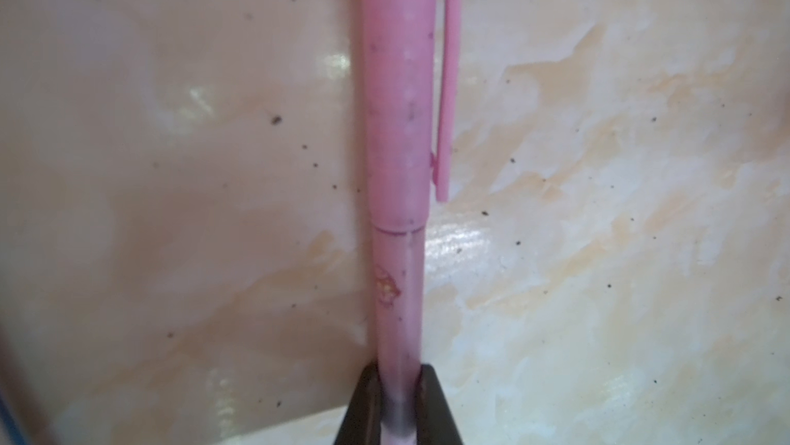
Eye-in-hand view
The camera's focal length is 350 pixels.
The straight-line distance between the gripper tips and the pink pen located at column 397, row 298 is 3 centimeters.
